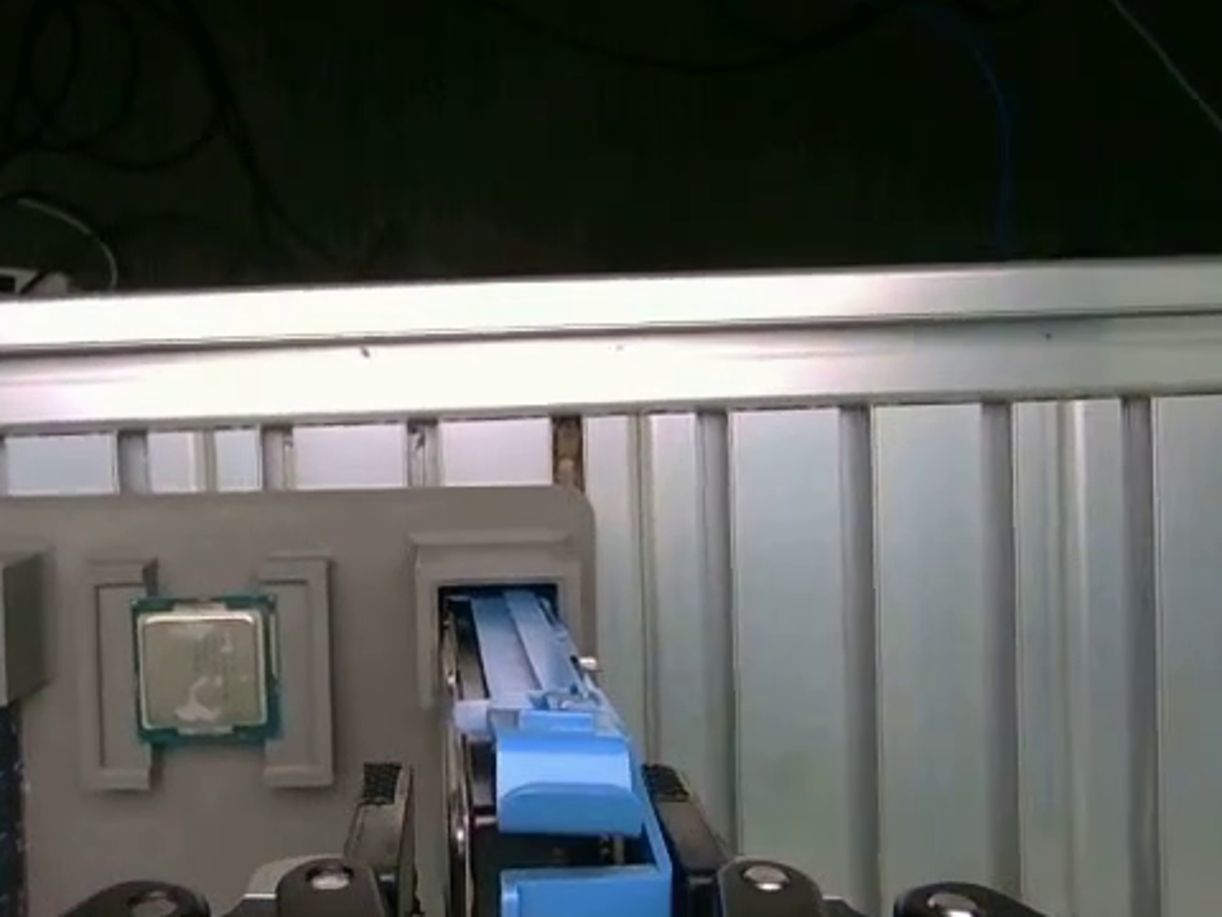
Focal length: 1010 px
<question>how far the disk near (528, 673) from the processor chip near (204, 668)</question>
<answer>4.4 in</answer>
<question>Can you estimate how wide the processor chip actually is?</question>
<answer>1.4 in</answer>
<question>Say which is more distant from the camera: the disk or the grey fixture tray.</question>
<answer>the grey fixture tray</answer>
